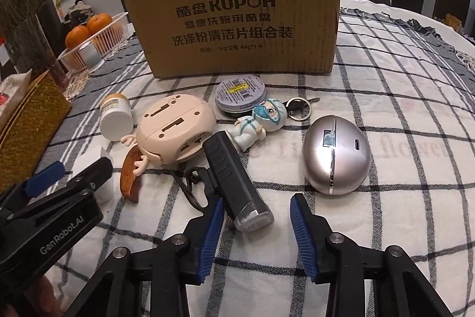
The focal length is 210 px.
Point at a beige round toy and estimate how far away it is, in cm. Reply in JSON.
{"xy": [172, 130], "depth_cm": 14.3}
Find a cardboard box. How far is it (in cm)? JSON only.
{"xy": [255, 7], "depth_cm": 16.1}
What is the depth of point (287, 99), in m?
0.200
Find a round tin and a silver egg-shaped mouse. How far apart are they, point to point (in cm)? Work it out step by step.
Round tin: at (239, 94), depth ≈ 18.3 cm
Silver egg-shaped mouse: at (337, 156), depth ≈ 12.3 cm
Difference in the image plane ≈ 8.6 cm
Depth difference = 18.3 − 12.3 = 6.0 cm
Total distance = √(difference in the image plane² + depth difference²) = √(8.6² + 6.0²) = 10.5 cm
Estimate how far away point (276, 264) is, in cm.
11.2
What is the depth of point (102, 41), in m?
0.371
